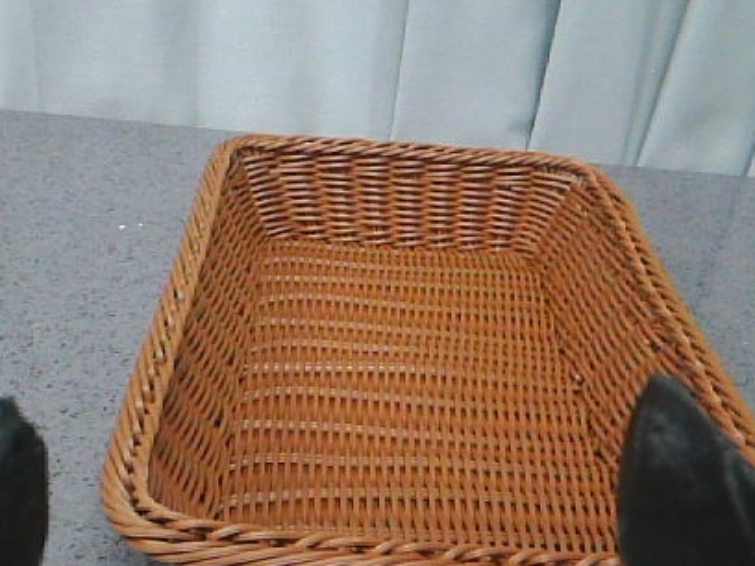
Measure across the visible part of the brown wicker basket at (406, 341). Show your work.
True span ≈ 24.2 cm
Opposite edges: (135, 373), (734, 388)
Apparent span = √((734 − 135)² + (388 − 373)²) = 599 px
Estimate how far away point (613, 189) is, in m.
0.53
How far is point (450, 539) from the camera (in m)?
0.36
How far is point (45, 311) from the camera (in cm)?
49.0
